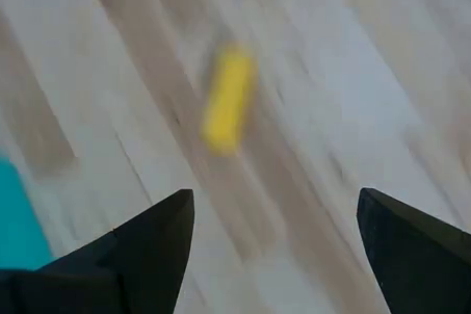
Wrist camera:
<question>What's the remaining forward stroke to the yellow block at column 234, row 83 (centimeters)? Answer in JSON.</question>
<answer>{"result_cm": 16.5}</answer>
<question>Which way should you move, and how far in each direction, so you point directly at the yellow block at column 234, row 83 (centimeters)? Answer in JSON. Count left and up as positive.</question>
<answer>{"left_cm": 2.0, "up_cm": 1.0}</answer>
